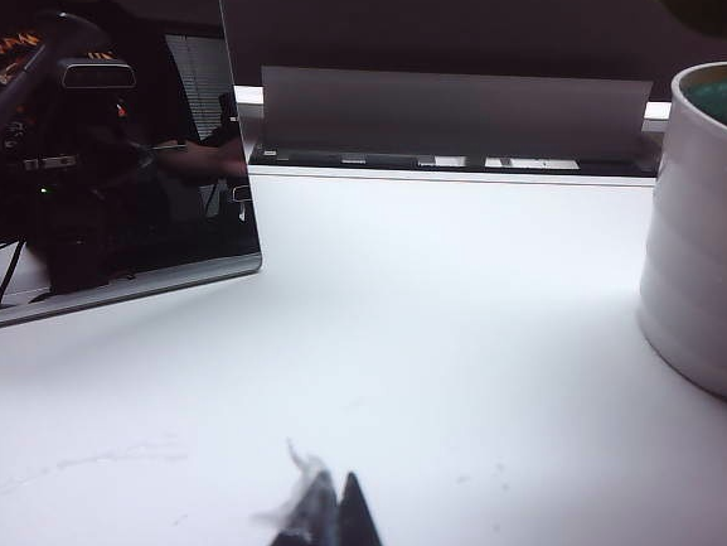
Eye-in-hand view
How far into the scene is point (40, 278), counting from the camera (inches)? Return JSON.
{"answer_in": 12.8}
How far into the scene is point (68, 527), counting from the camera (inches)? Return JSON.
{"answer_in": 9.0}
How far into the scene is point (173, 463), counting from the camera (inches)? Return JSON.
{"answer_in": 10.0}
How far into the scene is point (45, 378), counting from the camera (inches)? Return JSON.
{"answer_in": 11.6}
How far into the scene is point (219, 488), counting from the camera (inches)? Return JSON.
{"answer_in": 9.6}
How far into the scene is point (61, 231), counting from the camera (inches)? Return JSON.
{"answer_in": 12.6}
